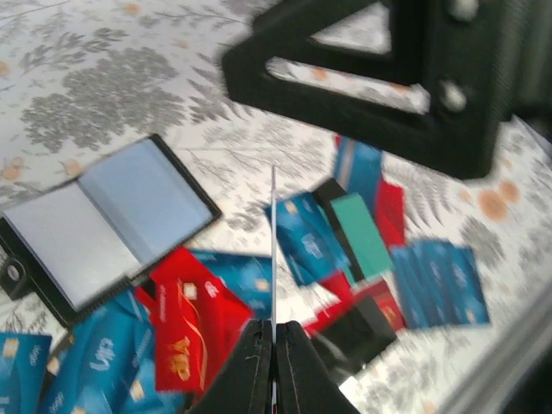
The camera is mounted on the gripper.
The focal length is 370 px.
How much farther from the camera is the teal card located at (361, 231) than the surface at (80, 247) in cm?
9.5 centimeters
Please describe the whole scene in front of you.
I'm looking down at a pale cloth printed with grey leaves and peach-coloured dots. Blue and red packets are scattered over it, along with some flat dark and green items and an open case with pale inner panels. Dark gripper parts show at the top right and bottom of my view.
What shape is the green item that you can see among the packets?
It is roughly rectangular.
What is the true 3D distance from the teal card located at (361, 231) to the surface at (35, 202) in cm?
29.5 centimeters
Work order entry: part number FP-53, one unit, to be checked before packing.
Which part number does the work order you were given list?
The work order lists part number FP-53.
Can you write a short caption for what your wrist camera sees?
Colourful packets and an open dark-edged case lie on a patterned cloth beneath a gripper.
